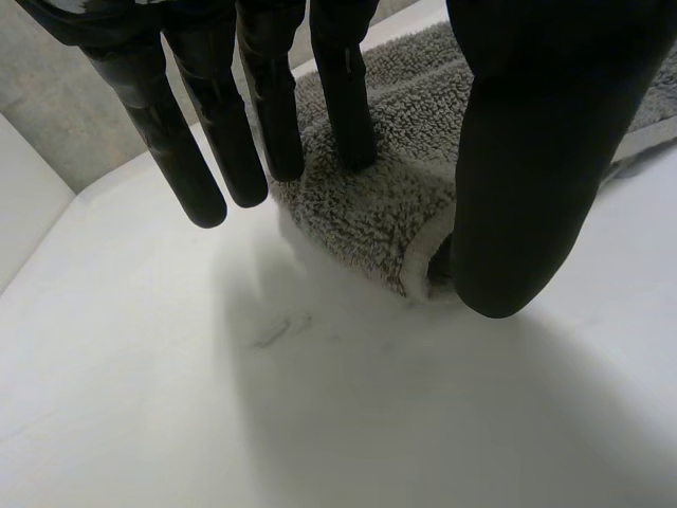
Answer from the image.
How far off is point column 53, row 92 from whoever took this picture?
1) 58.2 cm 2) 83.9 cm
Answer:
1
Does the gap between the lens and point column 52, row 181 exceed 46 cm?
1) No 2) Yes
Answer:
2
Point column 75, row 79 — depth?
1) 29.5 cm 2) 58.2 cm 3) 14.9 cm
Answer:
2
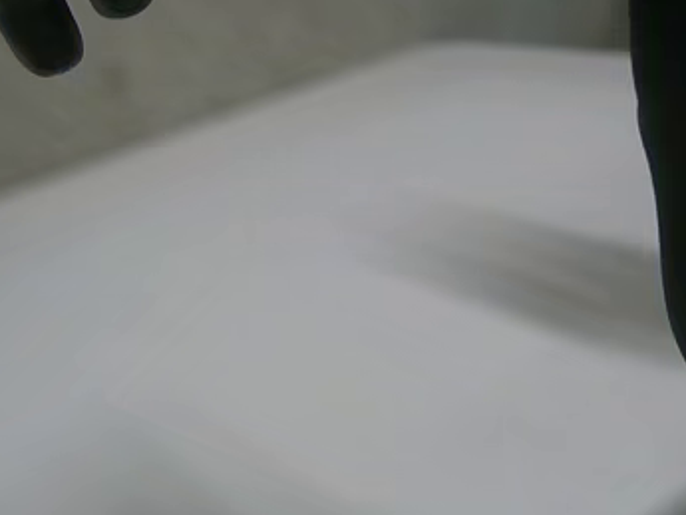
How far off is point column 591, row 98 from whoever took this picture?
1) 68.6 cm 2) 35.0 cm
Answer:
1
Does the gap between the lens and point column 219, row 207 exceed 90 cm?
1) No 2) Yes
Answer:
1
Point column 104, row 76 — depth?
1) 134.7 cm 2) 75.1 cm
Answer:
2
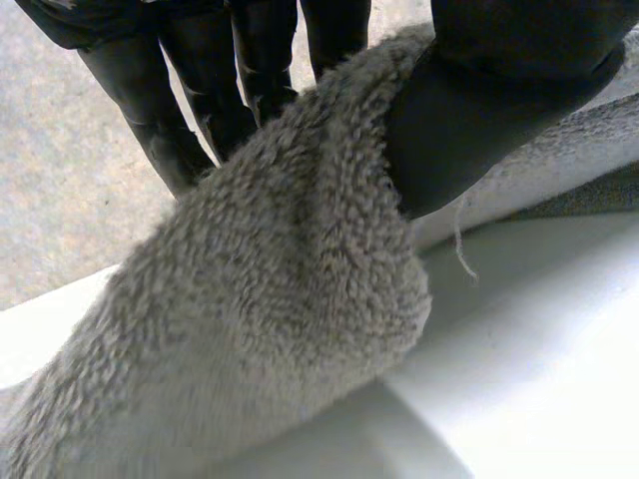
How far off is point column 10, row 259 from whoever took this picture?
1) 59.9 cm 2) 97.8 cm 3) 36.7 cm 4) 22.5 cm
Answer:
1
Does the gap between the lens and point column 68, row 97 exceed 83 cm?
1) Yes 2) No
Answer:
2
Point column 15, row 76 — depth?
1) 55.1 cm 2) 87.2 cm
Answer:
1
